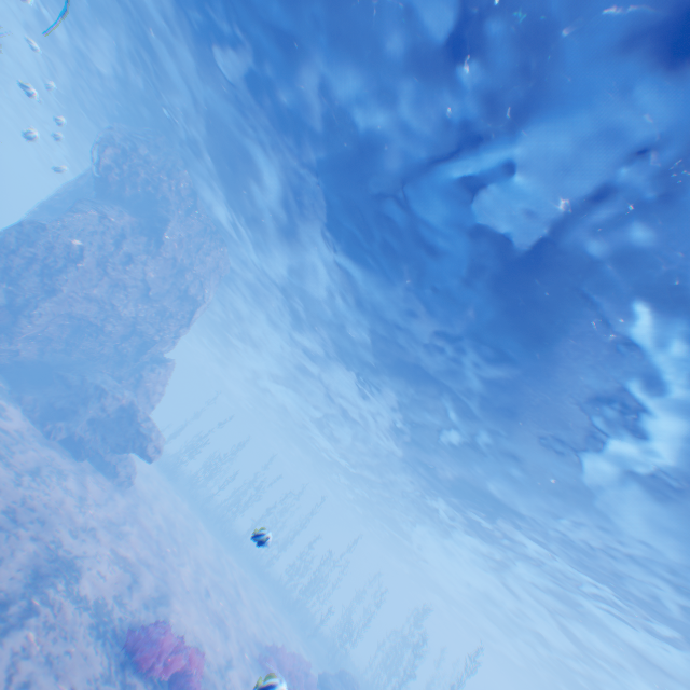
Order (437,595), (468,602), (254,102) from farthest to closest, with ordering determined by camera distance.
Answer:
(437,595) → (468,602) → (254,102)

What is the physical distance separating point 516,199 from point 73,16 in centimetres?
2338

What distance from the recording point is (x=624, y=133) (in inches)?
246

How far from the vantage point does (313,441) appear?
139 ft

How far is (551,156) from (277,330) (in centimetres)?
2083

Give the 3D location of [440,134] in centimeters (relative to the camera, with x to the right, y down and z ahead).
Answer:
(235, -520, 851)

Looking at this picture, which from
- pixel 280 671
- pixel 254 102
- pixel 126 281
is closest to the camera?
pixel 254 102

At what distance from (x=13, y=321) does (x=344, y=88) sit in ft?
52.4

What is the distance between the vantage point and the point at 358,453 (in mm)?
31719

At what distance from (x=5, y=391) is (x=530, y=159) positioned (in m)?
20.1

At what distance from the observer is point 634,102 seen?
594cm

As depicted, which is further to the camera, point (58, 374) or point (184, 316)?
point (184, 316)

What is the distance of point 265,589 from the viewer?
2794 cm

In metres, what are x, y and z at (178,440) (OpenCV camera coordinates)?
(-36.03, 20.64, 74.62)

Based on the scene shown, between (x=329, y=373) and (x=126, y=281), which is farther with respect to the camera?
(x=329, y=373)

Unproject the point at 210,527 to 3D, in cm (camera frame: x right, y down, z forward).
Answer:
(-1112, 1514, 2858)

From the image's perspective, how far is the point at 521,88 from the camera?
22.5ft

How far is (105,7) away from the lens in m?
14.7

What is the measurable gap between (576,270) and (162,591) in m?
16.3

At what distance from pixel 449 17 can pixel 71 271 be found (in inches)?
663

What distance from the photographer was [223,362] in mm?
50344

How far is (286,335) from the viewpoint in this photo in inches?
989

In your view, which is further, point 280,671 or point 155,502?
point 155,502
